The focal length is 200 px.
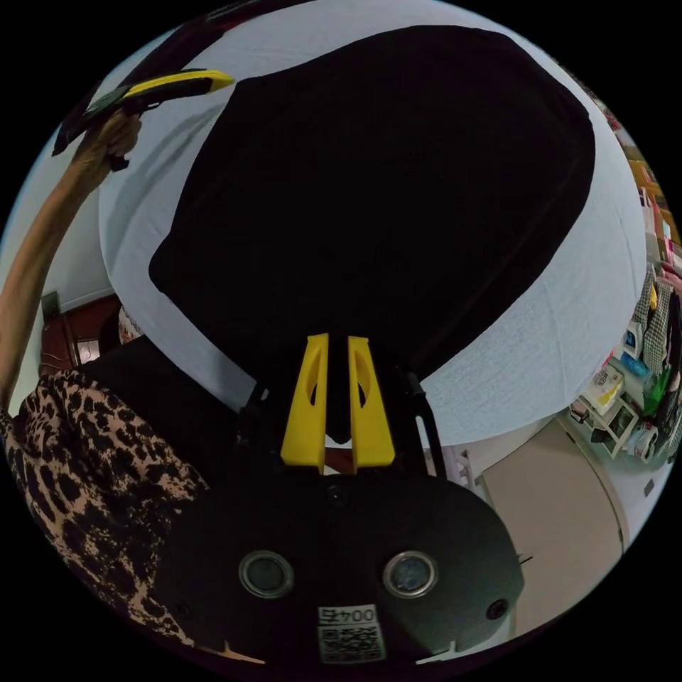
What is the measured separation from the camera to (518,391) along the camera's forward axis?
226mm

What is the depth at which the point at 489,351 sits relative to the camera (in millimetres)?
220

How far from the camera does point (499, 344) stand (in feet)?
0.700
